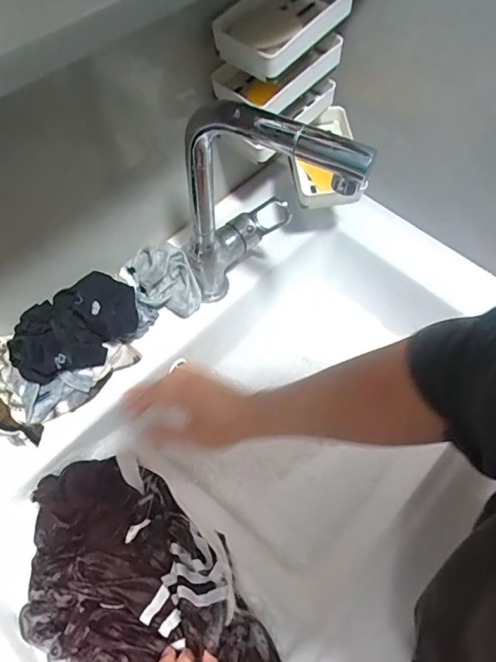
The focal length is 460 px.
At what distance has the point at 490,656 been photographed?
21.4 cm

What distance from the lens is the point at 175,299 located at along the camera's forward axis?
0.541 metres

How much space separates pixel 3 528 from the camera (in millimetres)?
458

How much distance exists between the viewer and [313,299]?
2.071 feet

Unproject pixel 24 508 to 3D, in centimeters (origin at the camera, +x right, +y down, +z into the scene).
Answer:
(-22.9, 18.1, 47.3)

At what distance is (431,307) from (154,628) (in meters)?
0.460

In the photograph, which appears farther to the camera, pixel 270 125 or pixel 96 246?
pixel 96 246

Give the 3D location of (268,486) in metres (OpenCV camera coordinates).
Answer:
(0.025, 0.189, 0.563)

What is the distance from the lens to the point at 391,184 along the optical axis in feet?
2.018

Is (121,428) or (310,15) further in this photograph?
(121,428)

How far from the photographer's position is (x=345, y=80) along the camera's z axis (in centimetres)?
55.8

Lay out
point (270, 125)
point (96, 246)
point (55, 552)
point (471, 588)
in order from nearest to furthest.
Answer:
point (471, 588), point (270, 125), point (55, 552), point (96, 246)

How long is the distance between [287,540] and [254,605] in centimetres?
11.6

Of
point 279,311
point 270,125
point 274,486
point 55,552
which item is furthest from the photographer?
point 279,311

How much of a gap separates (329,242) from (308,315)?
0.338 feet

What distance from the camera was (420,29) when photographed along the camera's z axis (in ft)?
1.297

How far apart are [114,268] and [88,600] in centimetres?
32.9

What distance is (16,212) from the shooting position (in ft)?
1.614

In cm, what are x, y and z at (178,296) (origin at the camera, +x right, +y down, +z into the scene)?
(-8.1, -4.0, 53.7)

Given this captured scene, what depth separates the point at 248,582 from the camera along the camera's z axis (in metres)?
0.438

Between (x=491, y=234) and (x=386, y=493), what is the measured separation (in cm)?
31.0

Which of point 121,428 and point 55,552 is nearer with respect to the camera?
point 55,552

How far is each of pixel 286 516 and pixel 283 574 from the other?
0.066m
